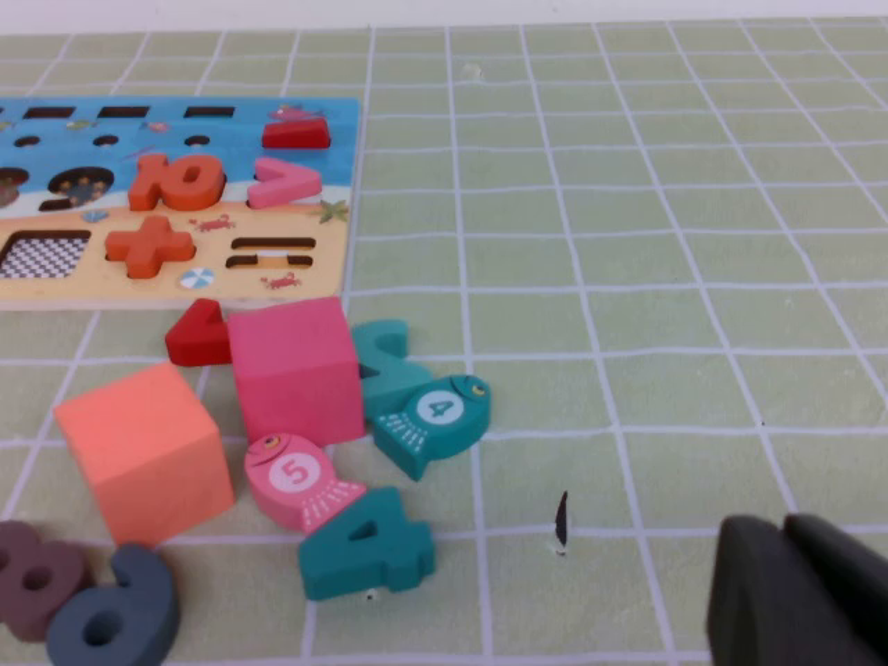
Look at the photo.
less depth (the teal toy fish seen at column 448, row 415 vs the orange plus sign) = teal toy fish
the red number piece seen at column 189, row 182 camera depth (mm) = 402
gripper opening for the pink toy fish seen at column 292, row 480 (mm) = 25
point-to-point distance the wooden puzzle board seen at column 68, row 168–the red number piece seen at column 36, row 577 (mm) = 249
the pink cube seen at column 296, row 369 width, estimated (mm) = 38
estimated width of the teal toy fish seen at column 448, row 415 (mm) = 24
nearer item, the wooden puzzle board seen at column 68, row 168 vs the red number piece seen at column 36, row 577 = red number piece
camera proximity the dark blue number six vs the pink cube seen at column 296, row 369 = dark blue number six
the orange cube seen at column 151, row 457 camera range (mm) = 232
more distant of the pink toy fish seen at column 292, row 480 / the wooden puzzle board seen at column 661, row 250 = wooden puzzle board
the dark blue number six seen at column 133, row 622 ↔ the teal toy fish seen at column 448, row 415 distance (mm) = 112
